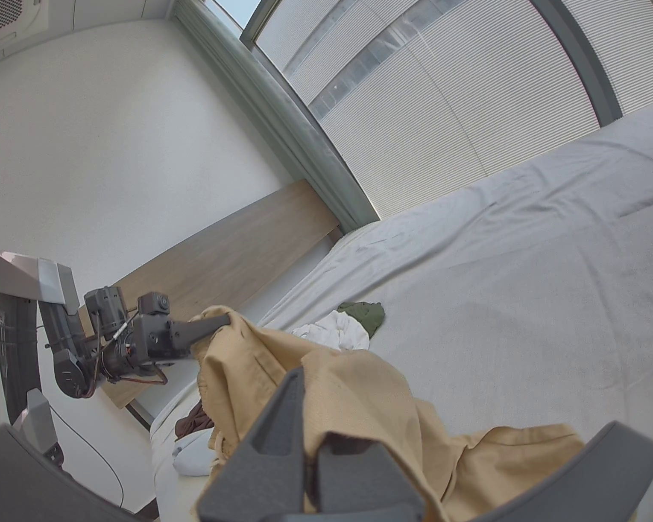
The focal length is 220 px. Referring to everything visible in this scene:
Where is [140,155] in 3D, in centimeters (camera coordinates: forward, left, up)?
(81.8, 93.0, 53.0)

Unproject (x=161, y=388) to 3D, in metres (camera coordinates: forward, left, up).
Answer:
(0.674, 0.649, -0.523)

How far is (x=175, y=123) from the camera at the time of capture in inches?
38.09

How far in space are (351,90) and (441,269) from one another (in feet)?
3.77

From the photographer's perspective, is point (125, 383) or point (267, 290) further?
point (267, 290)

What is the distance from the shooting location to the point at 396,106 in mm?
998

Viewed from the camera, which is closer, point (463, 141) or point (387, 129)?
point (463, 141)

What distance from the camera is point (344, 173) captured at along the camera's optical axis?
1.25m

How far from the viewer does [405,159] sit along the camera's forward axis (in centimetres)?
112.7

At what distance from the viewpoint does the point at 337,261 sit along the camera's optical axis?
1.05 meters

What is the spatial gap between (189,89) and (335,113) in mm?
996

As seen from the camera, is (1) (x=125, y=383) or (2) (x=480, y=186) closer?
(1) (x=125, y=383)

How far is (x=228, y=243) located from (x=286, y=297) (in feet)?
1.22

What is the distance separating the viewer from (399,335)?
1.311ft

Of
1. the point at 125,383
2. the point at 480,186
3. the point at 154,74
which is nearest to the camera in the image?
the point at 125,383

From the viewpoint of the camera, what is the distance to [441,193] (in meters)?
1.11

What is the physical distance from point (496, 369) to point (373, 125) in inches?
50.01

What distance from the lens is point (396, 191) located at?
124.6cm

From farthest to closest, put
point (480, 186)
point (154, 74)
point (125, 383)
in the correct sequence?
point (154, 74)
point (480, 186)
point (125, 383)

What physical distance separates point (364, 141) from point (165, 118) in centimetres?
118.6

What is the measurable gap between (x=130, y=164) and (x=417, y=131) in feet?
4.82

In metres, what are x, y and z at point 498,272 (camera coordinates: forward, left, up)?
(0.362, -0.326, -0.023)

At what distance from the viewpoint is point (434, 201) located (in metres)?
0.98
